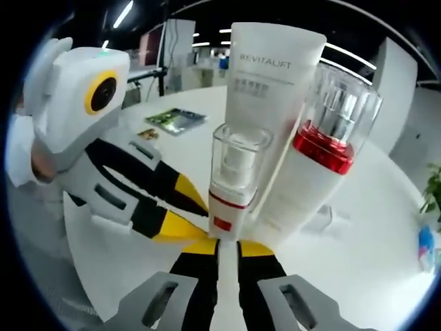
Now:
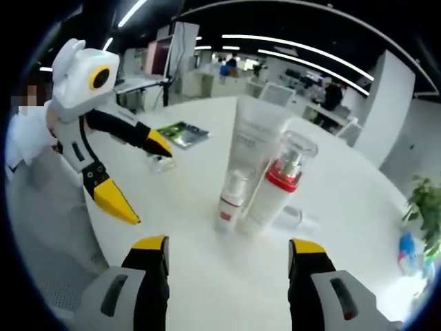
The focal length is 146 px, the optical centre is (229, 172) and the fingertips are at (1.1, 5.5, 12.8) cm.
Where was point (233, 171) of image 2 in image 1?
[231, 135]
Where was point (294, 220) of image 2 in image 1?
[324, 219]
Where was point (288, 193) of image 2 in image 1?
[336, 174]
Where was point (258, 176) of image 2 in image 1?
[278, 147]
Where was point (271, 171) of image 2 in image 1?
[303, 133]
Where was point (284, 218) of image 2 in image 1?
[315, 219]
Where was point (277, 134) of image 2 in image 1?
[308, 68]
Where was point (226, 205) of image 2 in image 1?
[222, 206]
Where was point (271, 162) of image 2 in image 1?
[300, 120]
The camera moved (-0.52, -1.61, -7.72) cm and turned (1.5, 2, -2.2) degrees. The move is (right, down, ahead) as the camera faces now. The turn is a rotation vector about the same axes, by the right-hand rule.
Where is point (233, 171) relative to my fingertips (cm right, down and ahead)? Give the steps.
Match in image 1: (231, 135)
Lens distortion: small
Without the rotation = (231, 135) rotated by (-1.5, -2, 2.2) degrees = (227, 139)
Parallax in y = 139 - 171 = -32 px
Pixels from centre = 139 - 172 = -33 px
Depth = (focal length * move down - pixels from centre * move ahead) / parallax = (146 * (-1.61) - (-33) * (-7.72)) / (-32) = (-235.06 - 254.76) / (-32) = -489.82 / (-32) = 15.3 cm
Right of the camera = (x - centre x) * depth / focal length = (233 - 229) * 15.3 / 146 = 0.4 cm
Down from the camera = (y - centre y) * depth / focal length = (171 - 172) * 15.3 / 146 = -0.1 cm
Offset = (right, down, depth) - fingertips = (0.4, -0.1, 15.3) - (1.1, 5.5, 12.8) = (-0.7, -5.6, 2.5) cm
If I closed now, would that point be between the fingertips? no
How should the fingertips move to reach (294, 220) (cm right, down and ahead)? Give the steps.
Match in image 1: (324, 219)
Lens distortion: too large to triangulate
Depth ~ 22.9 cm
Right of the camera ~ 11.4 cm
Down from the camera ~ 8.5 cm
Offset = (right, down, depth) - fingertips = (11.4, 8.5, 22.9) - (1.1, 5.5, 12.8) = (10.3, 3.0, 10.1) cm
If I closed now, would that point be between the fingertips? no
